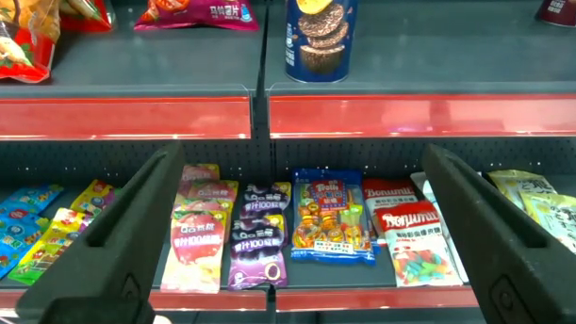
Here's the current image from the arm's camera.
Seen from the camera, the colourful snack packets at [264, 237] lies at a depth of 619 mm.
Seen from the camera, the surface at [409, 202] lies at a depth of 670 mm.
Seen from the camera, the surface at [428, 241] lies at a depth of 601 mm.
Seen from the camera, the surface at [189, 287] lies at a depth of 553 mm.
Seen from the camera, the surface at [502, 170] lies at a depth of 778 mm.
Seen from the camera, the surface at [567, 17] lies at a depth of 423 mm.
